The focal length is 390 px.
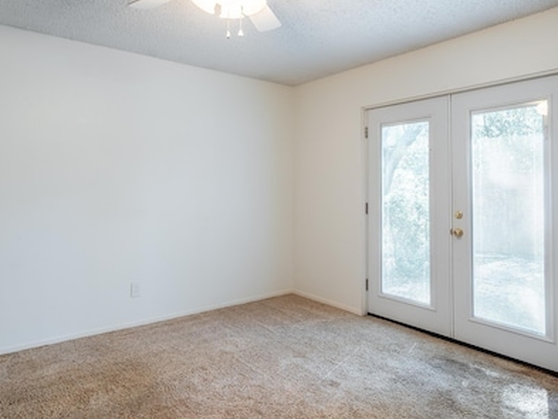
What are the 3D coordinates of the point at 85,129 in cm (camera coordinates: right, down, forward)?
(-162, -67, 341)

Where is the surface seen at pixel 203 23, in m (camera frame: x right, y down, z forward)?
(-0.54, -1.36, 2.89)

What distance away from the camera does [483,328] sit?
2.94m

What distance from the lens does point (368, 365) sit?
276 cm

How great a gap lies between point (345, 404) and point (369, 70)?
9.58 ft

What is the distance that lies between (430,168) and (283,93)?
6.88ft

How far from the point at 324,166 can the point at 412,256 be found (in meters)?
1.40

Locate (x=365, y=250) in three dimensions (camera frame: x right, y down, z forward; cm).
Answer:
(88, 41, 388)

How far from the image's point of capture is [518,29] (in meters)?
2.64

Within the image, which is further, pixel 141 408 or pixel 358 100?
pixel 358 100

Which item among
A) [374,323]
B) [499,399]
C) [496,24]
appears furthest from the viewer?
[374,323]

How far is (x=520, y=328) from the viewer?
2.73 metres

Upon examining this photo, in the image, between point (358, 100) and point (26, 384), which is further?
point (358, 100)

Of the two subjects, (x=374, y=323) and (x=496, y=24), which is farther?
(x=374, y=323)

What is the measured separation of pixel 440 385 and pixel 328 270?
6.30ft

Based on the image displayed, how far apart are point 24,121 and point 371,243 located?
3124 millimetres

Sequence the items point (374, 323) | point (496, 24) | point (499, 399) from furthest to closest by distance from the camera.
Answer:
1. point (374, 323)
2. point (496, 24)
3. point (499, 399)

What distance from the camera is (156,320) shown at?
3.78 metres

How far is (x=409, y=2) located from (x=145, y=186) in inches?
105

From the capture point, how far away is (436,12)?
2586 millimetres

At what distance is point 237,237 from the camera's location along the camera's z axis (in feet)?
14.2

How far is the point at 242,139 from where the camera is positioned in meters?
4.31

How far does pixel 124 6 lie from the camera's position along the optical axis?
2677 mm
